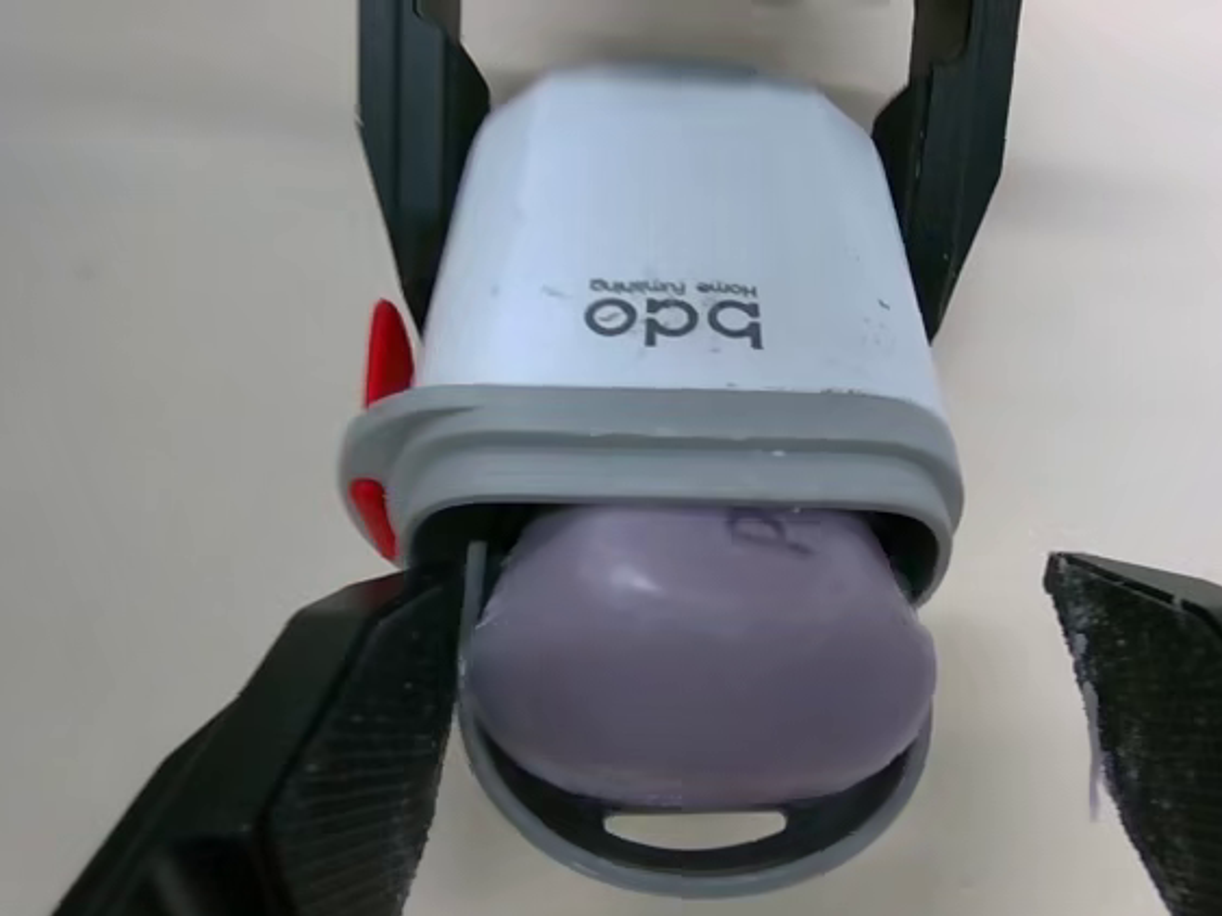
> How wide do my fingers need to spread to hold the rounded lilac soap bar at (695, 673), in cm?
About 3.1 cm, judging by the image.
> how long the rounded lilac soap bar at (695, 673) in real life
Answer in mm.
My estimate is 47 mm.
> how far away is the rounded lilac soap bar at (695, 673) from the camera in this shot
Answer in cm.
Approximately 8.4 cm.
